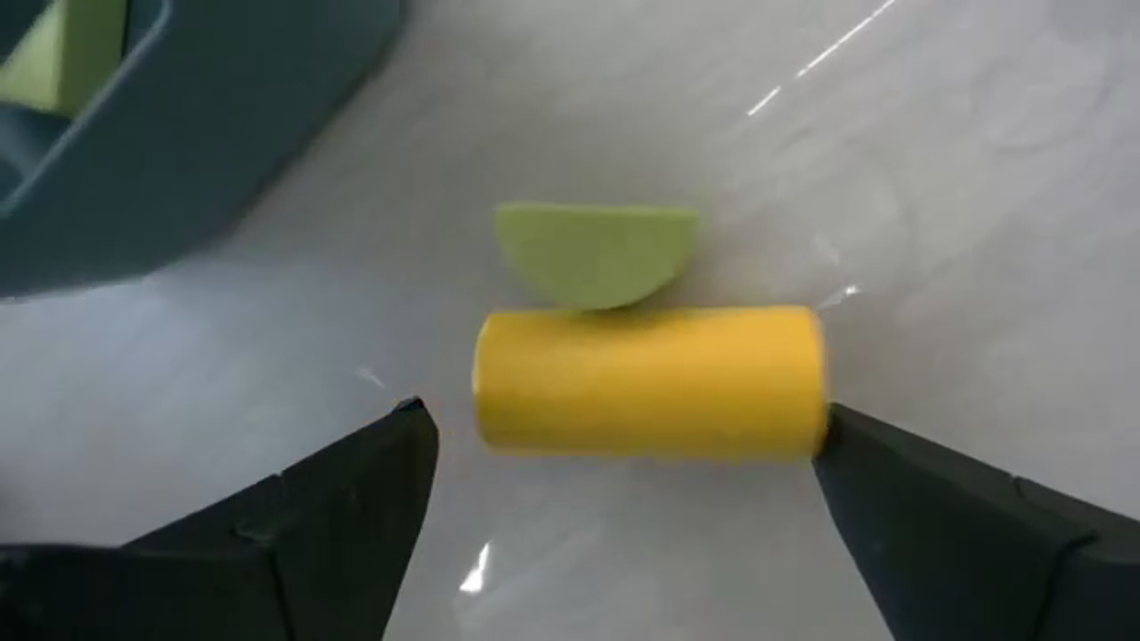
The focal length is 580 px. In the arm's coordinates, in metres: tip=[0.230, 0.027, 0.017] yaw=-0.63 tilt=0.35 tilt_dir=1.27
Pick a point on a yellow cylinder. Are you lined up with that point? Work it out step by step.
Yellow cylinder: pixel (651, 378)
Spot straight below the gripper: (628, 426)
Error right in the picture ≈ 0.004 m
Error up in the picture ≈ 0.010 m
Picture right, in the arm's axes = (cos(yaw), sin(yaw)) = (cos(-0.63), sin(-0.63)) = (0.808, -0.589)
Picture up, in the arm's axes = (-sin(yaw), cos(yaw)) = (0.589, 0.808)
Move = error right × picture right + error up × picture up = 0.004 × (0.808, -0.589) + 0.010 × (0.589, 0.808) = (0.009, 0.006) m
Goal = tip + move = (0.230, 0.027) + (0.009, 0.006) = (0.239, 0.033) m
Length of the move = √(0.009² + 0.006²) = 0.011 m
Lined up (within 0.02 m)? 0.011 < 0.02, so yes
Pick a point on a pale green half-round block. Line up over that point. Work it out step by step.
Pale green half-round block: pixel (594, 253)
Spot straight below the gripper: (628, 426)
Error right in the picture ≈ -0.006 m
Error up in the picture ≈ 0.032 m
Picture right, in the arm's axes = (cos(yaw), sin(yaw)) = (cos(-0.63), sin(-0.63)) = (0.808, -0.589)
Picture up, in the arm's axes = (-sin(yaw), cos(yaw)) = (0.589, 0.808)
Move = error right × picture right + error up × picture up = -0.006 × (0.808, -0.589) + 0.032 × (0.589, 0.808) = (0.014, 0.029) m
Goal = tip + move = (0.230, 0.027) + (0.014, 0.029) = (0.244, 0.056) m
Length of the move = √(0.014² + 0.029²) = 0.032 m
Already lined up (within 0.02 m)? 0.032 ≥ 0.02, so no
